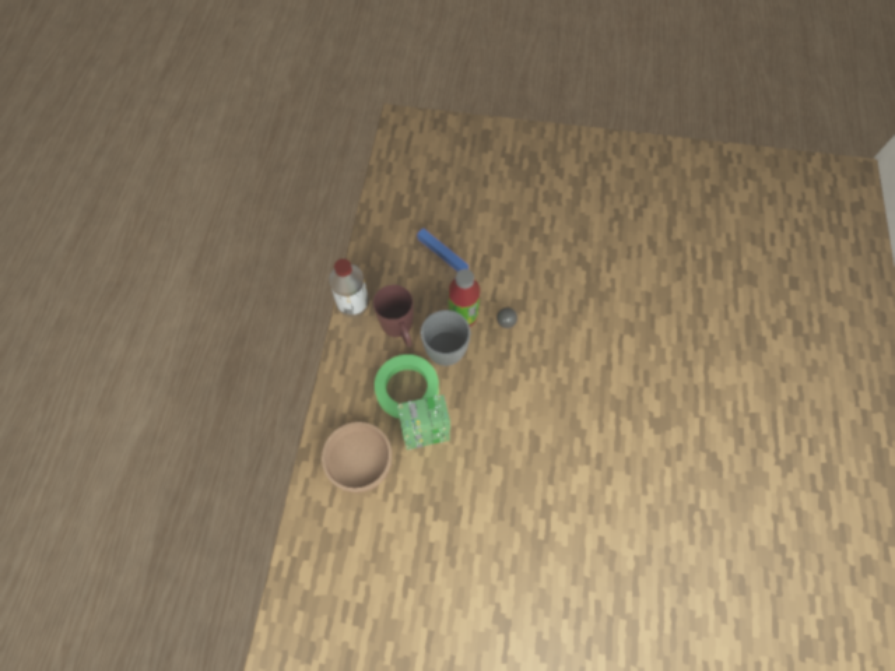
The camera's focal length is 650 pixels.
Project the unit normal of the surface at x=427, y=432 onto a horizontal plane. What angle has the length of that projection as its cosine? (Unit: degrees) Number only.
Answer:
0
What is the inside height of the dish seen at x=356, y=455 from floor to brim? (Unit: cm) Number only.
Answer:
2.8
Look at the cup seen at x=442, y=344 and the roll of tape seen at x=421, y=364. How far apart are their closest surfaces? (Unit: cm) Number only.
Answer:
0.9
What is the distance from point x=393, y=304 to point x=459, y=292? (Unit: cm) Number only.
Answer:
16.0
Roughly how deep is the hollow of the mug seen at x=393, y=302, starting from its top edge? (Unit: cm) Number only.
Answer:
7.9
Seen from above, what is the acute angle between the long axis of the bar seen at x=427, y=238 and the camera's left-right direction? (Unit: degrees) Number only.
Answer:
44
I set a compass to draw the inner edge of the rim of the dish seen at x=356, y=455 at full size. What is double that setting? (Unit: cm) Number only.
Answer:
10.8
